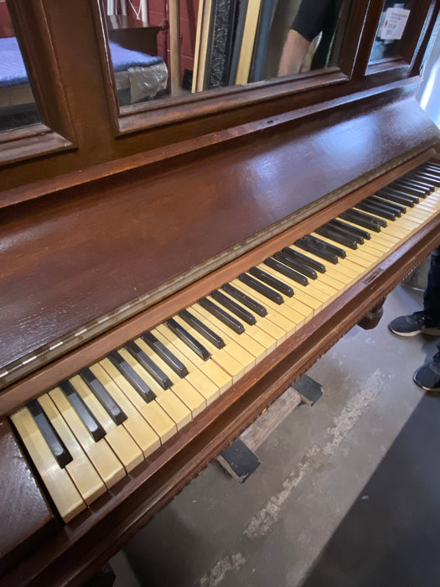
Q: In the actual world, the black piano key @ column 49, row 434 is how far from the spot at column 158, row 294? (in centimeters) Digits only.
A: 22.3
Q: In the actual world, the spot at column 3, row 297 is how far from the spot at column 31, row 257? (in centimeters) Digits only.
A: 6.0
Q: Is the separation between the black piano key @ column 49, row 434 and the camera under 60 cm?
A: yes
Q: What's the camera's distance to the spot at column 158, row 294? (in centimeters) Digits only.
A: 57.4
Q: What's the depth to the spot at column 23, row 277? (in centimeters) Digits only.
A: 49.1
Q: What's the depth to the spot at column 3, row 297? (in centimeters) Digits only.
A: 47.2
